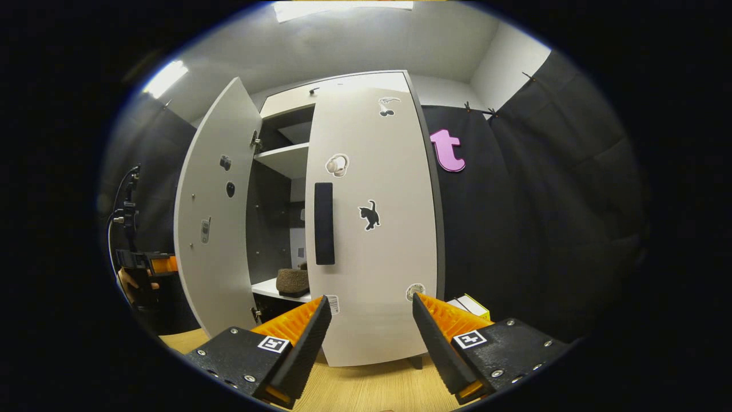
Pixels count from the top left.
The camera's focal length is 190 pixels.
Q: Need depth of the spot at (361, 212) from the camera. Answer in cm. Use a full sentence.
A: Measured from the camera, the spot at (361, 212) is 37.9 cm away.
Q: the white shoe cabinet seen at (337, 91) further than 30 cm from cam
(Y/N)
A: Y
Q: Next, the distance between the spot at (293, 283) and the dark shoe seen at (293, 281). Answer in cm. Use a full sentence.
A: The spot at (293, 283) and the dark shoe seen at (293, 281) are 0.5 cm apart.
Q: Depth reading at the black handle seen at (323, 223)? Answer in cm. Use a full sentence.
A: From the lens, the black handle seen at (323, 223) is about 34.8 cm away.
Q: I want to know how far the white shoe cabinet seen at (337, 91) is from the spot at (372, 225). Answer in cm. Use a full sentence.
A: The white shoe cabinet seen at (337, 91) and the spot at (372, 225) are 48.6 cm apart.
